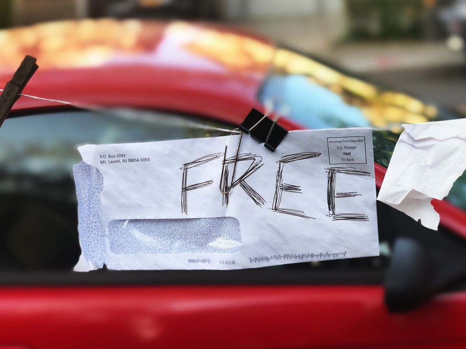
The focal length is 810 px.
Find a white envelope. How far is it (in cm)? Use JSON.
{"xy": [237, 221], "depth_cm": 63.3}
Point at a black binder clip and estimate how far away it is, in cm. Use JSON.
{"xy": [263, 129], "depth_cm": 61.4}
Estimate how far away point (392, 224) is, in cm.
87.0
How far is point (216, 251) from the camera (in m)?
0.643
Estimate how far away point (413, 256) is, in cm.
77.7
